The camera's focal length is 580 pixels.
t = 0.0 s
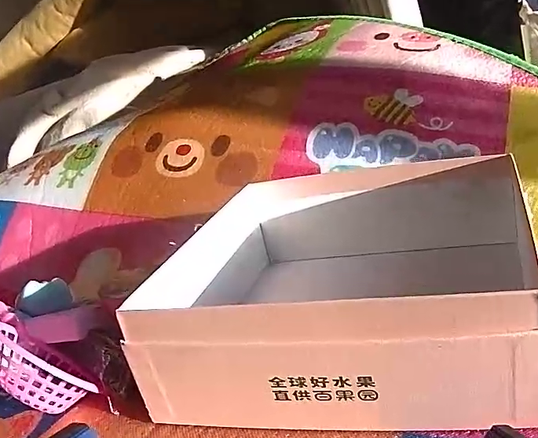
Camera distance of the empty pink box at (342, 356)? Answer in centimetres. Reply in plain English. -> Roughly 23.9 cm from the viewpoint.
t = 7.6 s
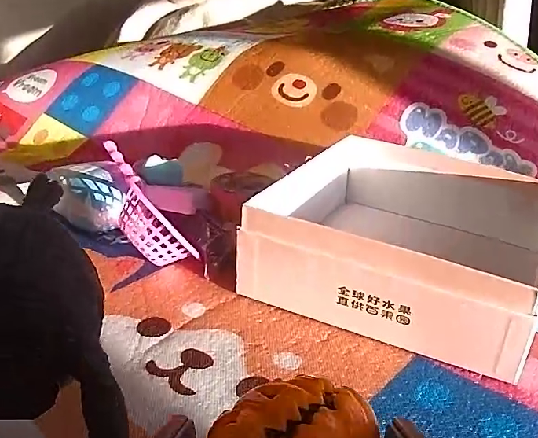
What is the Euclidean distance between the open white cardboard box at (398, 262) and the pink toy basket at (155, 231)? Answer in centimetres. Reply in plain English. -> Roughly 18.3 cm in a straight line.
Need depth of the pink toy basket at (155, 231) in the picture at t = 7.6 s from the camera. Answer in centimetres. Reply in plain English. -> The pink toy basket at (155, 231) in the picture at t = 7.6 s sits about 42.6 cm away.
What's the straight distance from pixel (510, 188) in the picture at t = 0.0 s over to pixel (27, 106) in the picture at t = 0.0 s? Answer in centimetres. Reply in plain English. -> Around 111.6 cm, point to point.
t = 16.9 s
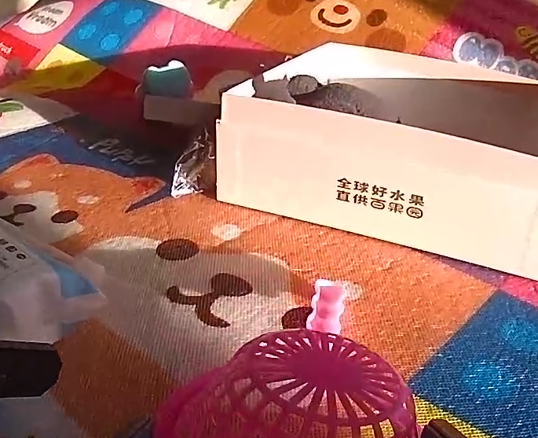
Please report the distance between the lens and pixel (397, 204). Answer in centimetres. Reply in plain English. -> Depth: 30.9 cm.
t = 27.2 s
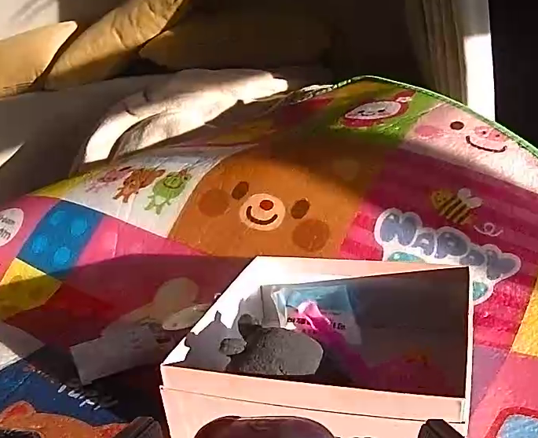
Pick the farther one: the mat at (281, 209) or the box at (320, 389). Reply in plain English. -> The farther one is the mat.
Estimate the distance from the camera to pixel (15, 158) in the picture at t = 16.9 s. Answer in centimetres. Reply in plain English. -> 41.5 cm.
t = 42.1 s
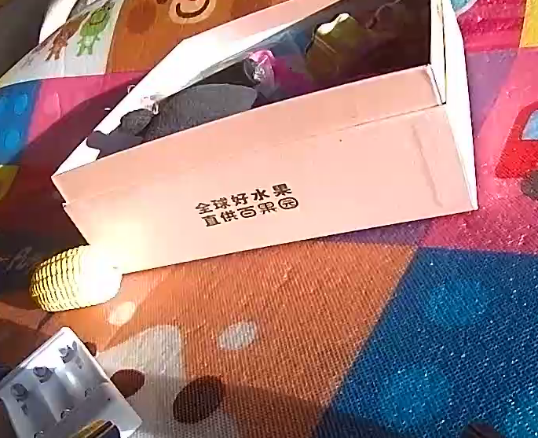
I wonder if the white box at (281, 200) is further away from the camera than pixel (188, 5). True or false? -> False.
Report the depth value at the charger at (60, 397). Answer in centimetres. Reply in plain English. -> Maybe 22.3 cm.
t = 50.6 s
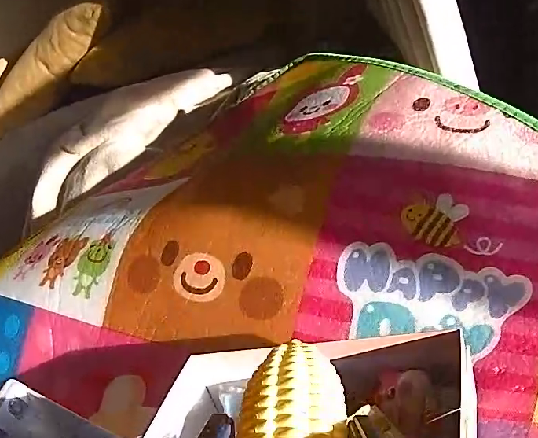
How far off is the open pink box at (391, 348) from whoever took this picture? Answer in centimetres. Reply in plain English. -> 36.5 cm or so.
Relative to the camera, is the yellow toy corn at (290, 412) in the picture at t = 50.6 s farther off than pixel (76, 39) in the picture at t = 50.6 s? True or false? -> False.
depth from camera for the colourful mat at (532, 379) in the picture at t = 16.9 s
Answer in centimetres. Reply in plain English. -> Its depth is about 22.5 cm.
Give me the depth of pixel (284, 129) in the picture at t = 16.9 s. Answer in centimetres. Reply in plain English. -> It's 32.0 cm away.
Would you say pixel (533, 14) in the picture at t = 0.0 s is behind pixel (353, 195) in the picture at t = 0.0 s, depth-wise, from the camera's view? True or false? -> True.
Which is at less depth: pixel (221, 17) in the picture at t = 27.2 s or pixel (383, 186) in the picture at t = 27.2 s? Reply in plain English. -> Going with pixel (383, 186) in the picture at t = 27.2 s.
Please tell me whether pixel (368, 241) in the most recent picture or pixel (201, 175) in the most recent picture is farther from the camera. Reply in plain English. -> It's pixel (201, 175) in the most recent picture.
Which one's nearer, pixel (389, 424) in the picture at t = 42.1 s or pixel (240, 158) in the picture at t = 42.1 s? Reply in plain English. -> Pixel (389, 424) in the picture at t = 42.1 s, by the look of it.
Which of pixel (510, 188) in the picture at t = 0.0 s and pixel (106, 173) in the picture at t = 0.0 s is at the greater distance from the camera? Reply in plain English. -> Pixel (106, 173) in the picture at t = 0.0 s is the farther one.
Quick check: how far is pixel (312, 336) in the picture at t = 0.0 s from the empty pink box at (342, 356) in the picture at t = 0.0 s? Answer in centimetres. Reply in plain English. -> Looks like 1.5 cm.
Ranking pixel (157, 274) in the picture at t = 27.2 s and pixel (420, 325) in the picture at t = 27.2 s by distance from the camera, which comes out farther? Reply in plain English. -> Pixel (157, 274) in the picture at t = 27.2 s, it's more distant.
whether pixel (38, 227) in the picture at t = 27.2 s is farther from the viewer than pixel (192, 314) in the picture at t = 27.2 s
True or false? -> True.
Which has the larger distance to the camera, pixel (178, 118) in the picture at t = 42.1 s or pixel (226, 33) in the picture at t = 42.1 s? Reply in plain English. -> Looks like pixel (226, 33) in the picture at t = 42.1 s.
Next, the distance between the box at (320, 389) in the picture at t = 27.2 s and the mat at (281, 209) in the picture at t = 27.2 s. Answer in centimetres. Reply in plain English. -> 32.0 cm or so.
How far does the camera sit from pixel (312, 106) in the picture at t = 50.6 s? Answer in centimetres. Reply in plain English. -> 60.8 cm from the camera.
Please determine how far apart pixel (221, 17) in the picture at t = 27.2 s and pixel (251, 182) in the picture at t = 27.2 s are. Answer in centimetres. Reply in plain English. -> It comes to 73.5 cm.
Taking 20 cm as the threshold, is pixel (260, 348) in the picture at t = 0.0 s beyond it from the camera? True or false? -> True.
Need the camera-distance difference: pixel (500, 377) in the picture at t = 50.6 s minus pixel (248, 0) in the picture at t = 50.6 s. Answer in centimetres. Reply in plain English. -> -73.9 cm.
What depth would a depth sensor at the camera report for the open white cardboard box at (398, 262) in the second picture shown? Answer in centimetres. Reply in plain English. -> Roughly 33.8 cm from the viewpoint.
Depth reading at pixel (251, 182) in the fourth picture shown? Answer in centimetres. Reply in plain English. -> I'd say 66.6 cm.
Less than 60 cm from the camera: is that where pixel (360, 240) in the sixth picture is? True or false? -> True.
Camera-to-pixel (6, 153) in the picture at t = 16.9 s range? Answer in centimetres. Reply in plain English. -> Its depth is about 42.5 cm.
